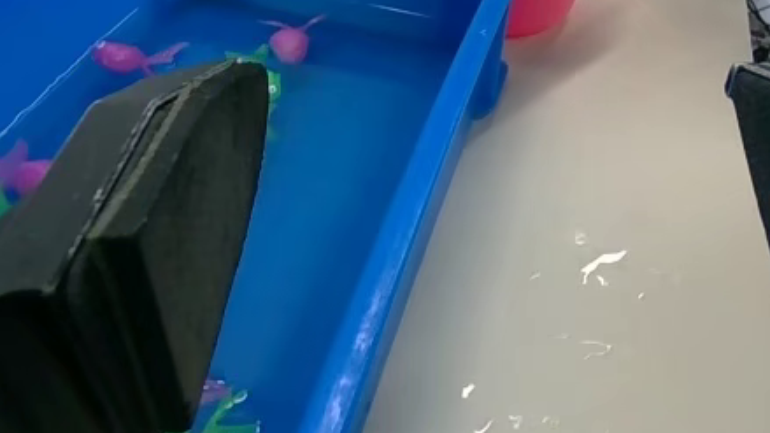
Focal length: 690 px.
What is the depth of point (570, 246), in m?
0.281
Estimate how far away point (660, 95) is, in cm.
36.1
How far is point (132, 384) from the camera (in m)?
0.063
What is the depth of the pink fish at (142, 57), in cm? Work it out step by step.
Physical size ~ 3.6 cm
Edge pixels: (91, 57), (172, 58)
Size in the image = sqrt((172 - 91)**2 + (58 - 57)**2) = 81 px
Distance from the camera = focal length * physical size / size in the image = 690 * 3.6 / 81 = 30.7 cm
